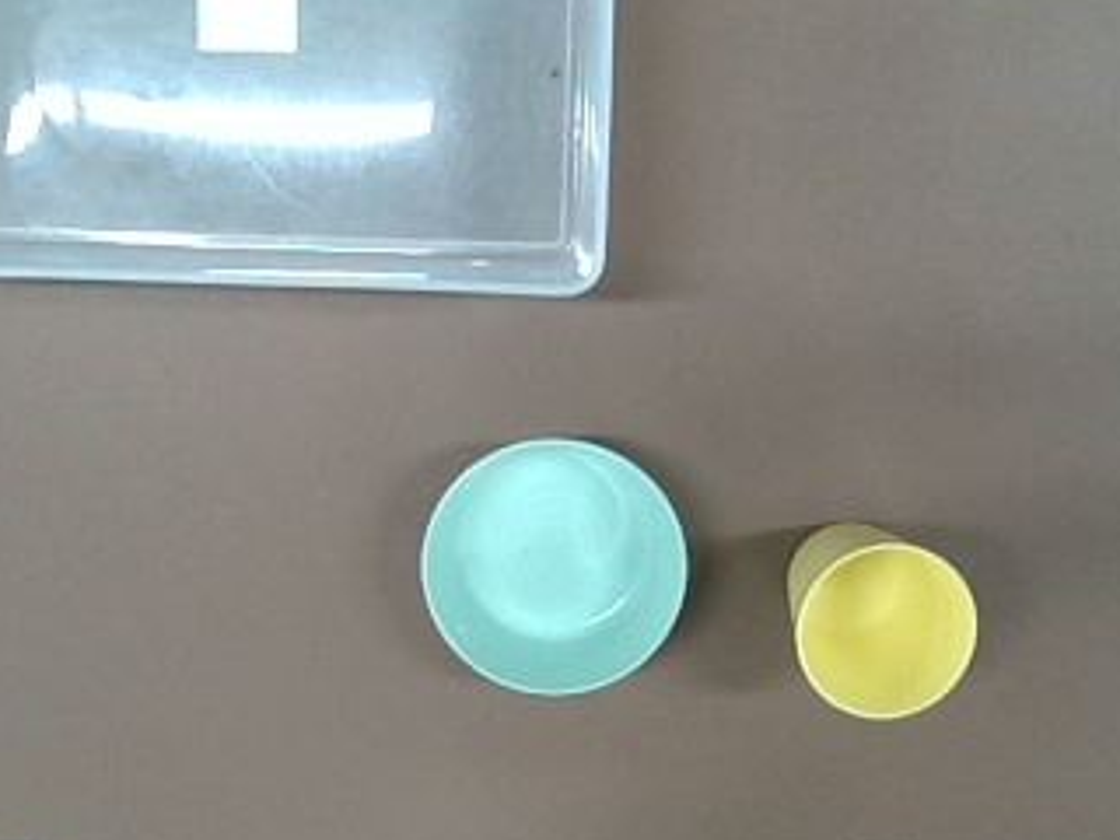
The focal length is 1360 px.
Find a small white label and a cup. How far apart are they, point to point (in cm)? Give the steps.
Small white label: pixel (243, 8), depth ≈ 61.5 cm
Cup: pixel (883, 607), depth ≈ 61.1 cm
Gap across the image ≈ 39.7 cm
Depth gap = 61.5 − 61.1 = 0.4 cm
Straight-line distance = √(gap across the image² + depth gap²) = √(39.7² + 0.4²) = 39.7 cm
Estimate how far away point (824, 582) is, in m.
0.567
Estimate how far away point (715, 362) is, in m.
0.640
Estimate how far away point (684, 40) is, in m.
0.615
